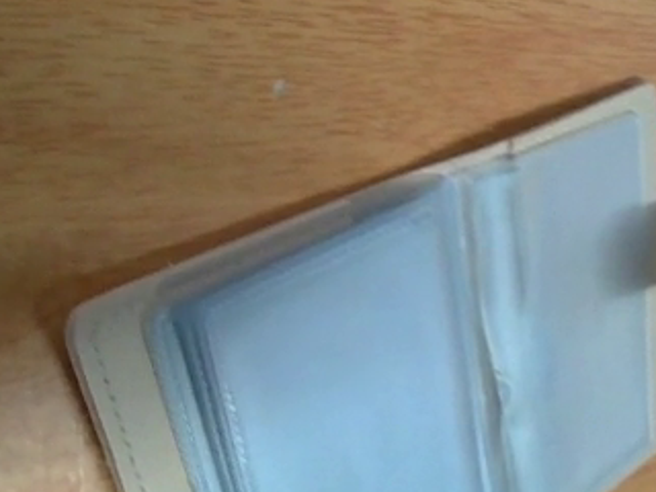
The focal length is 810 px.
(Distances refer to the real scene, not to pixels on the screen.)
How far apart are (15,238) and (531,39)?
119 millimetres

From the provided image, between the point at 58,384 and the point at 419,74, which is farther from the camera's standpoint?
the point at 419,74

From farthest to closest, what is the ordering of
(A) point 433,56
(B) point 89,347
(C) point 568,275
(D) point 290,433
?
(C) point 568,275, (A) point 433,56, (D) point 290,433, (B) point 89,347

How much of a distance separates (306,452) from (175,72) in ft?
0.232

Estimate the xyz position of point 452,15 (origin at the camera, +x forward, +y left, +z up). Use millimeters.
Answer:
(165, -25, 46)

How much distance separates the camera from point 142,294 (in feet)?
0.421

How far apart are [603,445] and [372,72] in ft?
0.397

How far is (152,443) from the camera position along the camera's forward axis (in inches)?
5.13

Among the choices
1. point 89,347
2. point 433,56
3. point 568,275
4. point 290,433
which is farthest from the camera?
point 568,275

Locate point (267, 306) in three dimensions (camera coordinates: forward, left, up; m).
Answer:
(0.134, 0.010, -0.010)

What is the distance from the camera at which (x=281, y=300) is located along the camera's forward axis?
13.5 cm

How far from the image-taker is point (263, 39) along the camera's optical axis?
14.0 cm

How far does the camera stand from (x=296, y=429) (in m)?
0.144

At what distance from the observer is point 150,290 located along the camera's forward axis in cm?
12.9

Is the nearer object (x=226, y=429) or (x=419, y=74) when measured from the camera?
(x=226, y=429)

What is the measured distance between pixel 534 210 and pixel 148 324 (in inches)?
3.58

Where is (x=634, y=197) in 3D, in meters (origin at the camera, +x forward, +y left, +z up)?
(0.204, -0.077, 0.012)

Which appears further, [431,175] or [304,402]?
[431,175]

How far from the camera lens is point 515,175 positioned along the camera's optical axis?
0.174m

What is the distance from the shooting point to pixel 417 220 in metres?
0.153

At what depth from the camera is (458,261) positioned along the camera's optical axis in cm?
16.1

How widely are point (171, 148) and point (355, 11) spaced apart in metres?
0.045

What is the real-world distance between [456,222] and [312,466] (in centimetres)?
5.5
